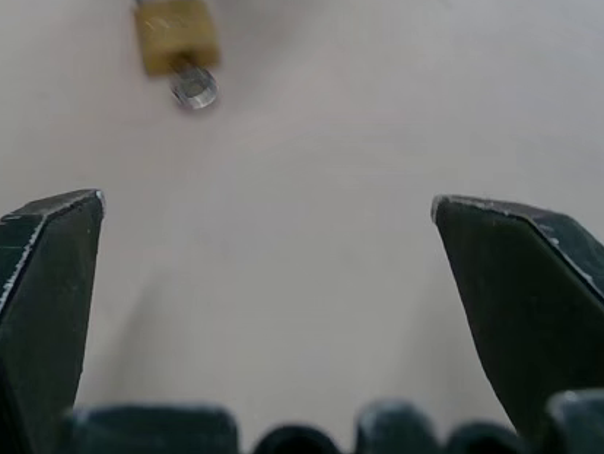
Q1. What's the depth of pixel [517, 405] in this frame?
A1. approximately 8.5cm

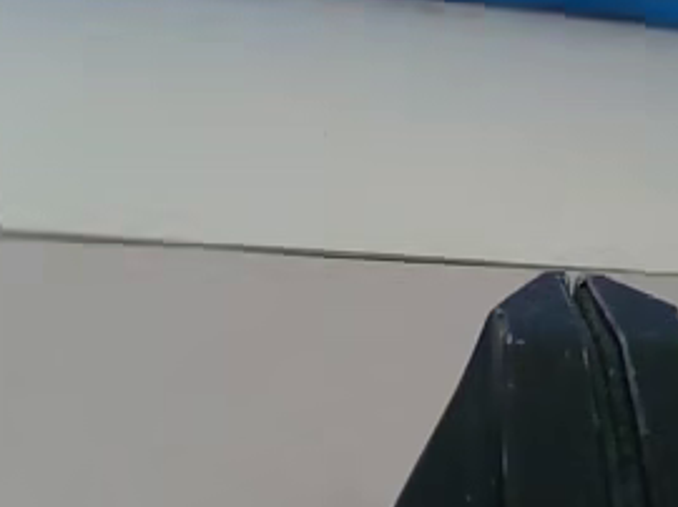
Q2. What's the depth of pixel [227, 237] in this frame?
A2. approximately 21.2cm

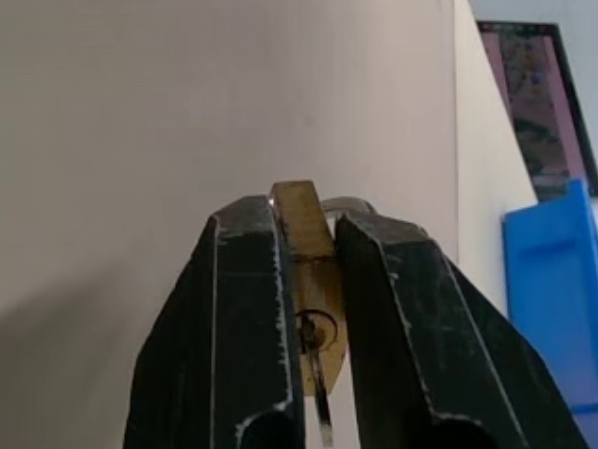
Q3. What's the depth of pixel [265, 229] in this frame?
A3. approximately 8.6cm

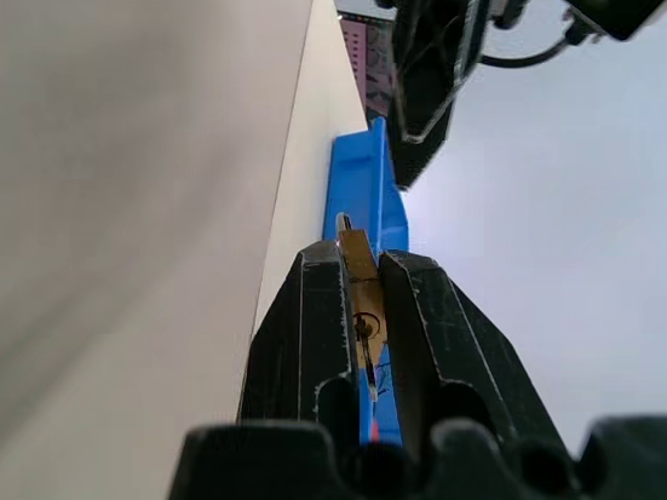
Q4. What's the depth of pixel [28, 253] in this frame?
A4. approximately 15.5cm

